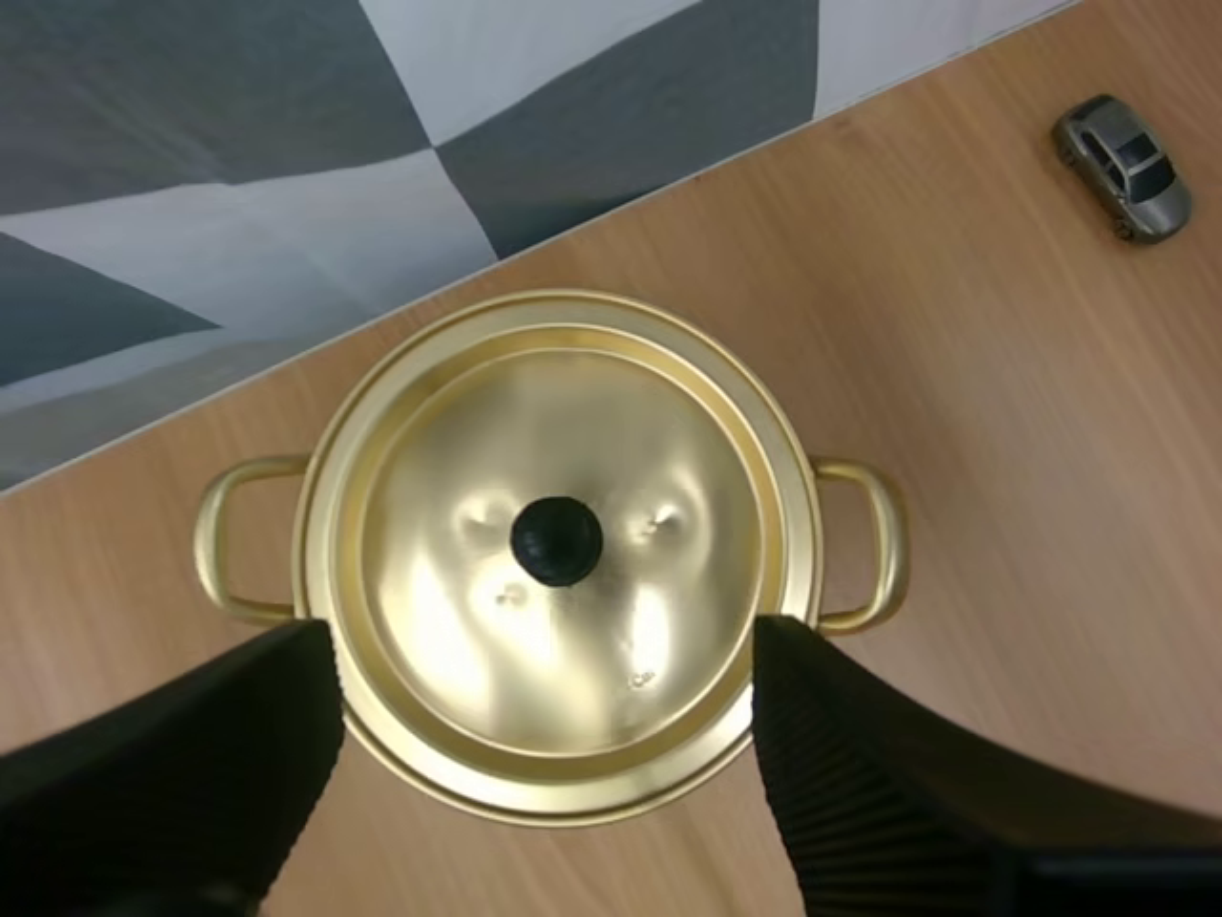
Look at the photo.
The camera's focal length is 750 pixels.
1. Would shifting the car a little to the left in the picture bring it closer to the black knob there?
yes
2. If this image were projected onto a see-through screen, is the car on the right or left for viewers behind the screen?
left
